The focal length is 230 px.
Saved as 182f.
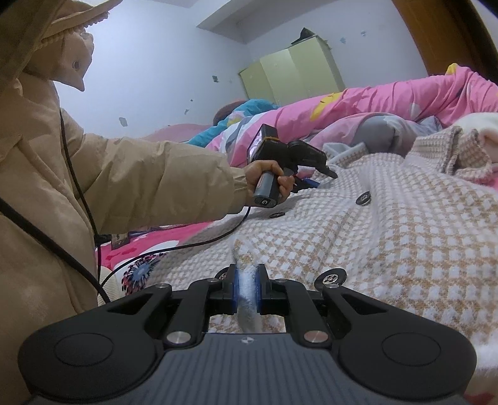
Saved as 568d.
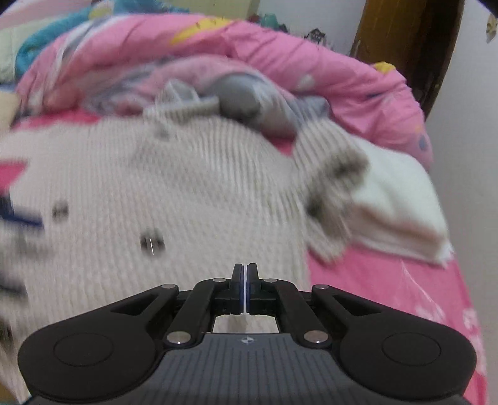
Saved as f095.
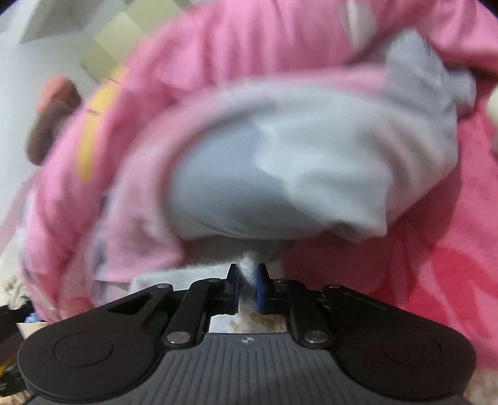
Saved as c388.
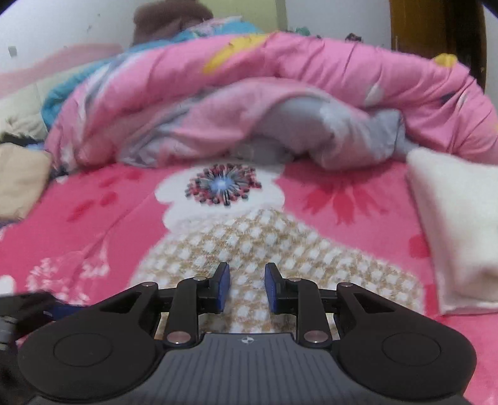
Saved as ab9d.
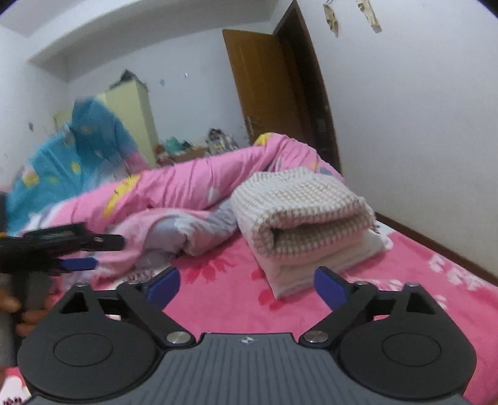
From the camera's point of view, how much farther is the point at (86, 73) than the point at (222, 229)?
Roughly 148.1 cm.
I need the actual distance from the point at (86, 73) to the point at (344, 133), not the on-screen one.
Roughly 308.7 cm.
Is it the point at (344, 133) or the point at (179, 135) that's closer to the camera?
The point at (344, 133).
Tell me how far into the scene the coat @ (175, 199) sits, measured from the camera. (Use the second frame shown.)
Roughly 31.0 cm.
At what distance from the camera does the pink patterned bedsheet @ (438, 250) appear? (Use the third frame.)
Roughly 11.2 cm.
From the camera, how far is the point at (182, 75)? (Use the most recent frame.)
Roughly 241.2 cm.
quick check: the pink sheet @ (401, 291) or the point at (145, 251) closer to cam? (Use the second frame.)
The point at (145, 251).
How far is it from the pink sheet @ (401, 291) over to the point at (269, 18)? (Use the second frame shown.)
Roughly 235.1 cm.
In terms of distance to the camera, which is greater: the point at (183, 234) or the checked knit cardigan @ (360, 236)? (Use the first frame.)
The point at (183, 234).
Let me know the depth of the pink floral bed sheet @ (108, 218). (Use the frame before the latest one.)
Roughly 35.8 cm.
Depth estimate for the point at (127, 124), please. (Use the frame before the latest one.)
Roughly 47.2 cm.
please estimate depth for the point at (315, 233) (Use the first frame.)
Roughly 24.1 cm.
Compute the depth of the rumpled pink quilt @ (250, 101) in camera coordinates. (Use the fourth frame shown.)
Roughly 37.4 cm.
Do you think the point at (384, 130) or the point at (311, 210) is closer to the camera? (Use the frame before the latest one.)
The point at (311, 210).
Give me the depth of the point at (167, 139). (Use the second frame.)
Roughly 40.2 cm.
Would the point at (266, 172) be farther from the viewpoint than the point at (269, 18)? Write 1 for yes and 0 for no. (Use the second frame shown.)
0
